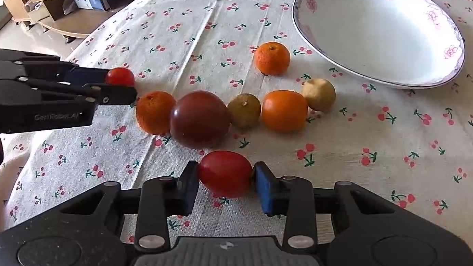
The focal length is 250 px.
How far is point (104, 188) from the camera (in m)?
0.082
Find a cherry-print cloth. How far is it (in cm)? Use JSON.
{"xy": [425, 149], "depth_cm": 14.9}
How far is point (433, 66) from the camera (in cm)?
17.8
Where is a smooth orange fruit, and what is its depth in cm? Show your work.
Position in the image: (284, 109)
Opposite edges: (261, 110), (307, 113)
Apparent size = √((307 − 261)² + (113 − 110)²) = 46 px
Actual size ≈ 3.2 cm
Depth = focal length × actual size ÷ apparent size = 250 × 3.2 ÷ 46 = 17.4 cm
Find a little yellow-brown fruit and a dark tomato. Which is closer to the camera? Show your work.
Little yellow-brown fruit: pixel (319, 92), depth ≈ 17.8 cm
Dark tomato: pixel (224, 171), depth ≈ 12.8 cm
Comparison: 12.8 < 17.8
Closer: dark tomato
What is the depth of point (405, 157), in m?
0.151
